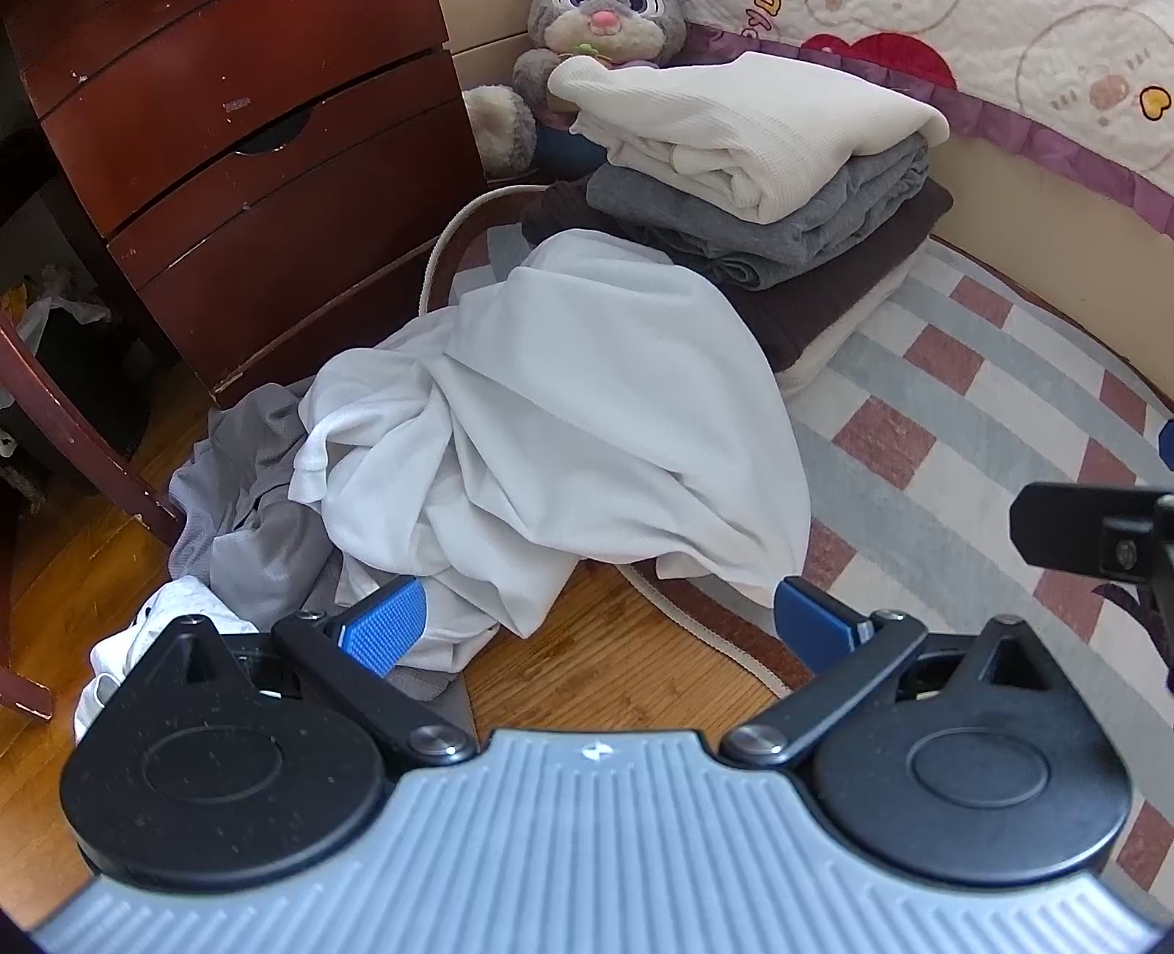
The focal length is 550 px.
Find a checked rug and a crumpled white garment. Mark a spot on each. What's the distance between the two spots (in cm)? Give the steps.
Checked rug: pixel (954, 410), depth ≈ 38.1 cm
Crumpled white garment: pixel (543, 434), depth ≈ 28.7 cm
Difference in the image plane ≈ 32.7 cm
Depth difference = 38.1 − 28.7 = 9.4 cm
Straight-line distance = √(difference in the image plane² + depth difference²) = √(32.7² + 9.4²) = 34.0 cm
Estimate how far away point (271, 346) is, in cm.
43.1
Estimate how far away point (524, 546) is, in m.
0.283
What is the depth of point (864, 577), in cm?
31.6
